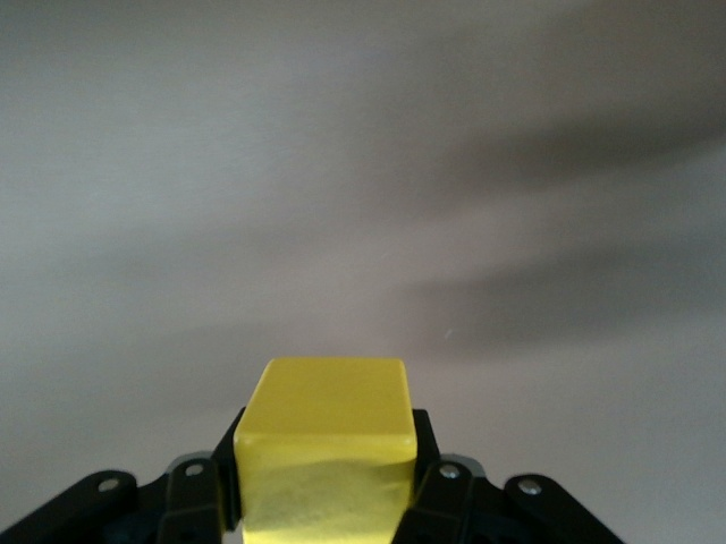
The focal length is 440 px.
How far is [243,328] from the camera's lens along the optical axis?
0.295m

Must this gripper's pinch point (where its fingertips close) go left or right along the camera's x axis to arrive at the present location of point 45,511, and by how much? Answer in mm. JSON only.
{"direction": "left", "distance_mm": 62}

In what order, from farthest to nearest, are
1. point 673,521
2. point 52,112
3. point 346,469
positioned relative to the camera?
1. point 673,521
2. point 52,112
3. point 346,469

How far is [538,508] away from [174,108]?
0.885 ft

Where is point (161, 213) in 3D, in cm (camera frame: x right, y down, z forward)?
(-13.0, -3.8, 27.8)

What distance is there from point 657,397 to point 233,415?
29.1 centimetres

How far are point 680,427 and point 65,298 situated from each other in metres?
0.428

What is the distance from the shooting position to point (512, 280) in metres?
0.274

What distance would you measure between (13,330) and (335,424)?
304mm

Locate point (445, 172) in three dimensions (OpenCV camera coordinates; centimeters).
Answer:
(4.7, -6.0, 25.9)

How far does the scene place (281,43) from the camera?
246 millimetres

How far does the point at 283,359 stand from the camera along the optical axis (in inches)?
6.19

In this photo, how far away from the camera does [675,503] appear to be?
0.309 m

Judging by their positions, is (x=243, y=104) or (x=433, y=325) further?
(x=433, y=325)

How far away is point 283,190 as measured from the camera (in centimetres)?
26.9

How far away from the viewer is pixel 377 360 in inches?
6.28

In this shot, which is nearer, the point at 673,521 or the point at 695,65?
the point at 695,65

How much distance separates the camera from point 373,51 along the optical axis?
245mm

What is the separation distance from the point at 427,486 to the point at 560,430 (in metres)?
0.231

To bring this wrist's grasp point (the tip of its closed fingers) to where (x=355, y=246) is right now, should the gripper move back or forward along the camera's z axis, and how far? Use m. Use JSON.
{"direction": "forward", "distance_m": 0.111}

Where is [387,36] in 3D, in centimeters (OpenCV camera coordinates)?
(1.2, -13.2, 24.2)

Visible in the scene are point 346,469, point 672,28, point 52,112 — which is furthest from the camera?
point 52,112

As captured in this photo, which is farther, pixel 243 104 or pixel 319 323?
pixel 319 323

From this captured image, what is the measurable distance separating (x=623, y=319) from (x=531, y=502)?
0.216 m

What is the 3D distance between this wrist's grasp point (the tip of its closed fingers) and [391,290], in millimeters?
130

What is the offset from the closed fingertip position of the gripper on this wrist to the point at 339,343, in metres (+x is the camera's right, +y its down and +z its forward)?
(-0.007, -0.013, 0.130)

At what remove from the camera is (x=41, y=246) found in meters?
0.290
